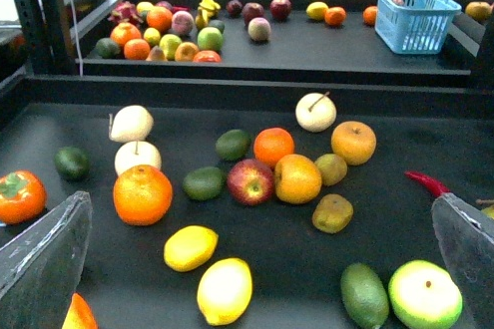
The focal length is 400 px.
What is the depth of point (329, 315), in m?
0.523
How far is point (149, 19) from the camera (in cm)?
169.1
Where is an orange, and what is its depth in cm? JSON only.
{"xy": [143, 190], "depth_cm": 63.0}
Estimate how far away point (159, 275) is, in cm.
57.7
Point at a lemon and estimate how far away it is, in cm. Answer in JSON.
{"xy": [190, 247], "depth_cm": 57.3}
